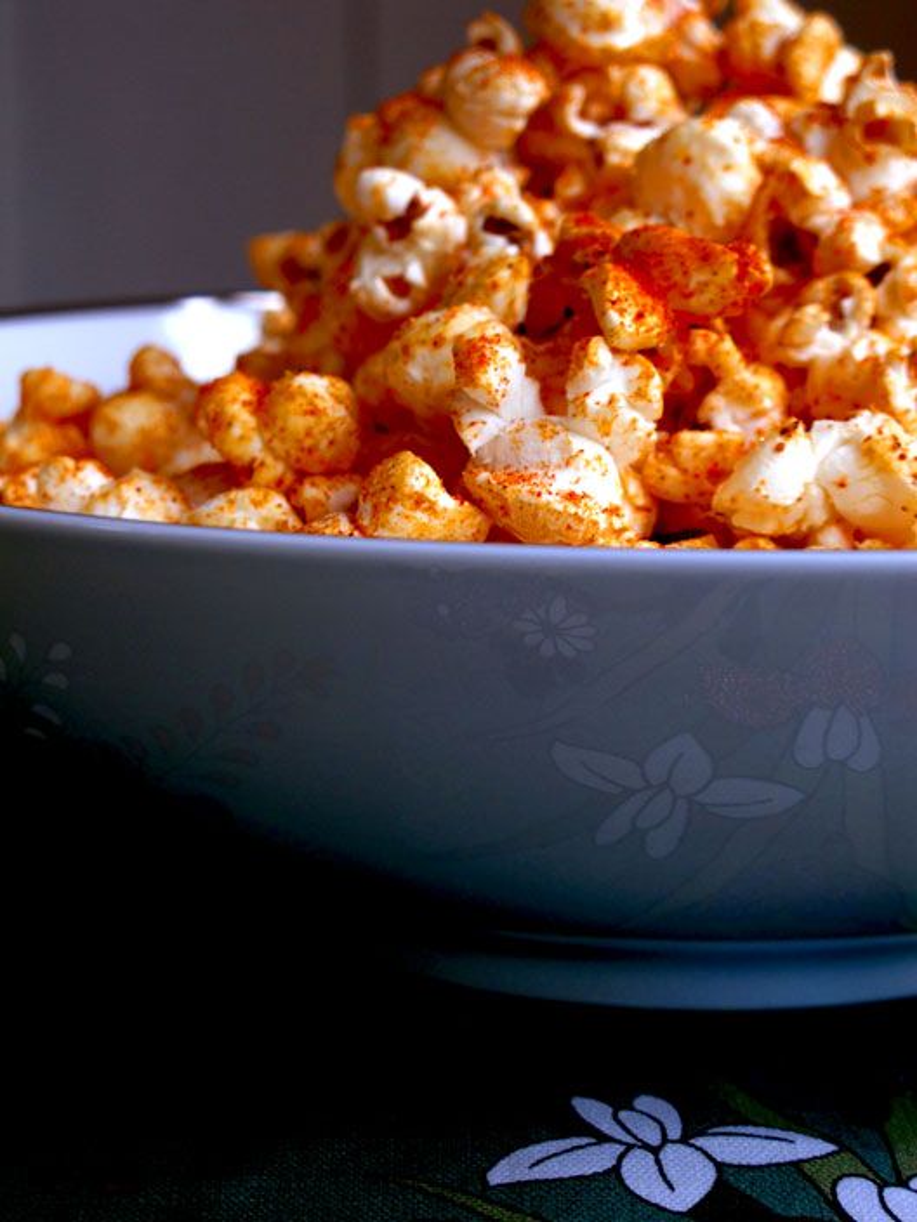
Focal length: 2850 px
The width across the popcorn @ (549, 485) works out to 2.7 cm.
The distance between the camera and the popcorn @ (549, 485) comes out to 46.3 cm.
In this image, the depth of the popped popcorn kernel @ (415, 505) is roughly 46.8 cm.
